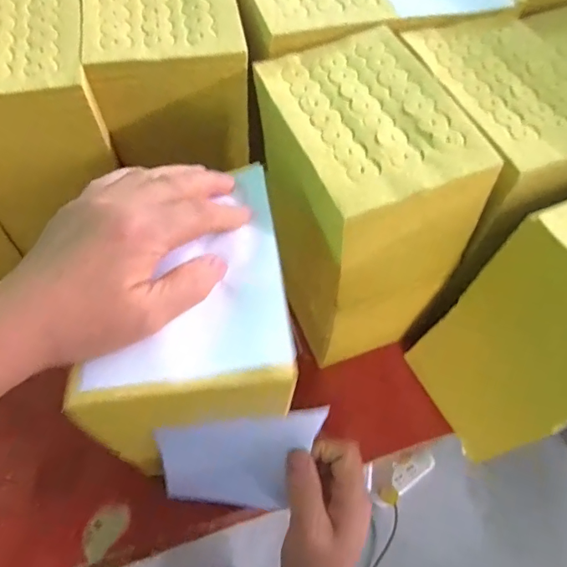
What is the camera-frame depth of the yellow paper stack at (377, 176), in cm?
41.1
